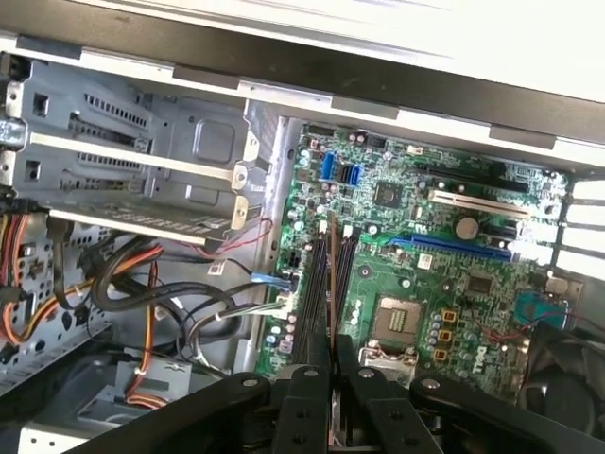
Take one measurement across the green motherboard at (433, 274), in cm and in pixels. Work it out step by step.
Actual span ~ 24.8 cm
Edges: (280, 247), (565, 299)
Span in pixels = sqrt((565 - 280)**2 + (299 - 247)**2) = 290 px
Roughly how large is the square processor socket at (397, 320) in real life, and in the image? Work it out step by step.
Actual span ~ 4.1 cm
Edges: (393, 342), (401, 299)
Span in pixels = sqrt((401 - 393)**2 + (342 - 299)**2) = 44 px
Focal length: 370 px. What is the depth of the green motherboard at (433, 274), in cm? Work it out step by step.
Depth = focal length * actual span / span in pixels = 370 * 24.8 / 290 = 31.6 cm
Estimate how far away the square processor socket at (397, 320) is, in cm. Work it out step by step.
Depth = focal length * actual span / span in pixels = 370 * 4.1 / 44 = 34.5 cm
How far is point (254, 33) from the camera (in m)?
0.168
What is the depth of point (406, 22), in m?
0.338
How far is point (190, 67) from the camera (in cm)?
17.4
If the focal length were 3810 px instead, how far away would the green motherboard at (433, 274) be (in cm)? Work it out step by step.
Depth = focal length * actual span / span in pixels = 3810 * 24.8 / 290 = 325.8 cm
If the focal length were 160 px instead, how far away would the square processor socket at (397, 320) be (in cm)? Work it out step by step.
Depth = focal length * actual span / span in pixels = 160 * 4.1 / 44 = 14.9 cm
